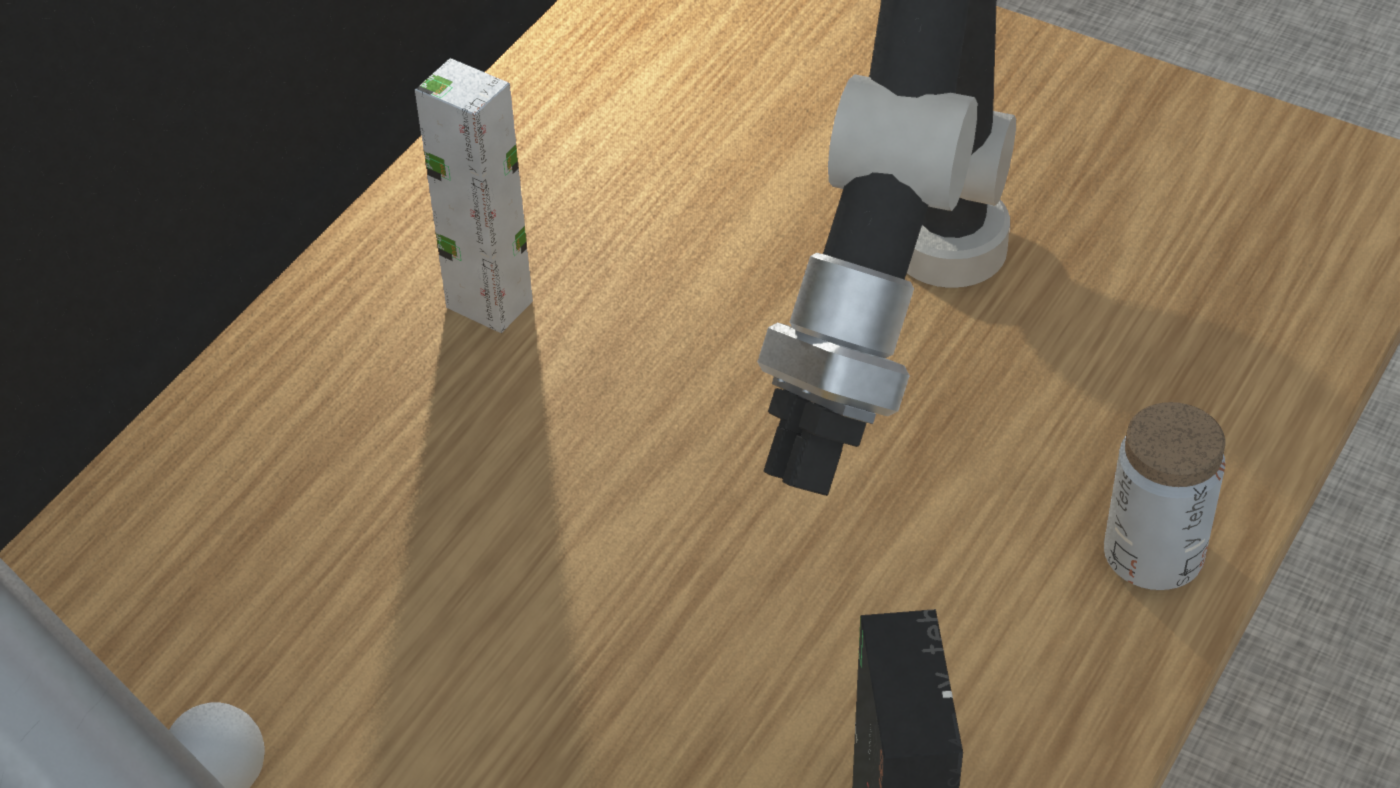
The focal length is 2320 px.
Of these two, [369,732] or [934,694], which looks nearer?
[934,694]

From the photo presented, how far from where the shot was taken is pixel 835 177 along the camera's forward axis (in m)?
1.238

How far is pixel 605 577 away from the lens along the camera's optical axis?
1.434 meters

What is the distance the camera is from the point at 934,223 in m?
1.581

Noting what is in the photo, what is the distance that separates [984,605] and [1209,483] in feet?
0.519

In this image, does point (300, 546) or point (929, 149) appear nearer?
point (929, 149)

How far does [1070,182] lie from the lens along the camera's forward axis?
5.485ft

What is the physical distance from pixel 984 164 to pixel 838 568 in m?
0.292

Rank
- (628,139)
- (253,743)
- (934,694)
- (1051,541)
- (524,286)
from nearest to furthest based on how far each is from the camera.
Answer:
1. (934,694)
2. (253,743)
3. (1051,541)
4. (524,286)
5. (628,139)

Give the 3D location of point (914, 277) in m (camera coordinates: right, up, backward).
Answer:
(0.148, 0.081, -1.602)

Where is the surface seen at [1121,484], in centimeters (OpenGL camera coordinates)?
(25.0, -5.4, -137.2)

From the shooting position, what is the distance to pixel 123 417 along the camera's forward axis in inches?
62.47

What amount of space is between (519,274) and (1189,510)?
48.4 centimetres

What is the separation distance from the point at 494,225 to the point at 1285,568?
3.766 ft

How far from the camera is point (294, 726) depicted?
136.3 centimetres

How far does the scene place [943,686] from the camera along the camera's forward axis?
3.805ft

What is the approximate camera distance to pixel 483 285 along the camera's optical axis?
61.18 inches

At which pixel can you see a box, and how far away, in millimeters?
(475, 193), 1491 millimeters
